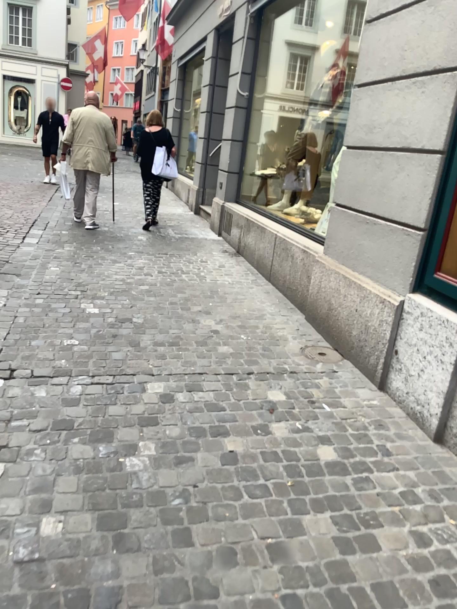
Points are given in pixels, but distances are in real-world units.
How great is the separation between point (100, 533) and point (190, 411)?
2.92 ft

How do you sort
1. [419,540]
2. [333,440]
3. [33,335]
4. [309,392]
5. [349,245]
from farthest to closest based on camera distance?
[349,245]
[33,335]
[309,392]
[333,440]
[419,540]

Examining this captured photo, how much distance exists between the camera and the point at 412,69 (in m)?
2.85

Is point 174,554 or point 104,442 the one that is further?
point 104,442

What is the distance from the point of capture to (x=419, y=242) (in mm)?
2746

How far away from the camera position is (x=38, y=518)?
5.77 ft

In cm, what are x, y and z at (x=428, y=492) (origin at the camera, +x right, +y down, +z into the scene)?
(84, 81, 211)

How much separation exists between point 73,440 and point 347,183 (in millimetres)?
2488

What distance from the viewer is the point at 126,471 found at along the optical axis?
205cm

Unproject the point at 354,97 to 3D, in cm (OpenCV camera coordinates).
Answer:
(87, -138, 347)

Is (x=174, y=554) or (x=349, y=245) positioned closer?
(x=174, y=554)

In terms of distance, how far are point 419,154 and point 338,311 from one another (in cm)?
119

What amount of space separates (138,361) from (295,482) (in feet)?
4.27

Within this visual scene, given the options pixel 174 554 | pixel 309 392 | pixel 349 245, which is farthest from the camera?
pixel 349 245

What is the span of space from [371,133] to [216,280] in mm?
2080

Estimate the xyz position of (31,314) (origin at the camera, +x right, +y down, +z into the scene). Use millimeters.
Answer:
(-1382, 114, 3547)

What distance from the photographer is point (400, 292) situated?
2.87 meters

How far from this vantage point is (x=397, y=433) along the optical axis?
2.53 m

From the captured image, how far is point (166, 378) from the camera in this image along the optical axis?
9.41ft

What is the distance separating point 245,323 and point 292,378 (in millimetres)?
898

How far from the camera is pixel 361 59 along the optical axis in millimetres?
3434

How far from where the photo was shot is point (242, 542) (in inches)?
69.0

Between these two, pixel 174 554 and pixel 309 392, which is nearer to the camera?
pixel 174 554
